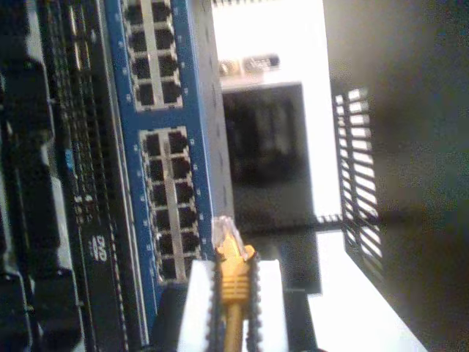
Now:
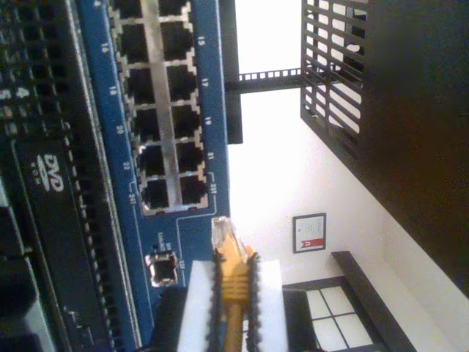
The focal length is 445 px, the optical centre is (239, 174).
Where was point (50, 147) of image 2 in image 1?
[101, 231]
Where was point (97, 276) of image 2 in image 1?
[123, 326]
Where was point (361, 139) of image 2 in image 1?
[383, 263]
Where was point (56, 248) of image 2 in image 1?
[98, 302]
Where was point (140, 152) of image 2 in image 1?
[157, 239]
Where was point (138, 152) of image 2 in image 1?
[156, 238]
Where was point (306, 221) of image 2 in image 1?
out of view
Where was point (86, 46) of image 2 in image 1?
[127, 172]
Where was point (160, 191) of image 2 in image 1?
[171, 267]
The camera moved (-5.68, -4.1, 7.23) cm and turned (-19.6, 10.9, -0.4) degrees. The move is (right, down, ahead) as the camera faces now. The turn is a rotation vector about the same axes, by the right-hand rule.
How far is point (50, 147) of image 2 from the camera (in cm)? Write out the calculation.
Match in image 1: (101, 231)
Lens distortion: small
Without the rotation = (101, 231) rotated by (19.6, -10.9, 0.4) degrees = (-3, 73)
Parallax in y = 73 − 147 = -74 px
Pixels from centre = 73 − 174 = -101 px
Depth = (focal length × move down − pixels from centre × move ahead) ÷ parallax = (445 × (-4.1) − (-101) × 7.23) ÷ (-74) = (-1824.5 − (-730.23)) ÷ (-74) = -1094.27 ÷ (-74) = 14.8 cm
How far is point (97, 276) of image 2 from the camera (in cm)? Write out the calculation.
Match in image 1: (123, 326)
Lens distortion: small
Without the rotation = (123, 326) rotated by (19.6, -10.9, 0.4) degrees = (35, 171)
Parallax in y = 171 − 276 = -105 px
Pixels from centre = 171 − 174 = -3 px
Depth = (focal length × move down − pixels from centre × move ahead) ÷ parallax = (445 × (-4.1) − (-3) × 7.23) ÷ (-105) = (-1824.5 − (-21.69)) ÷ (-105) = -1802.81 ÷ (-105) = 17.2 cm
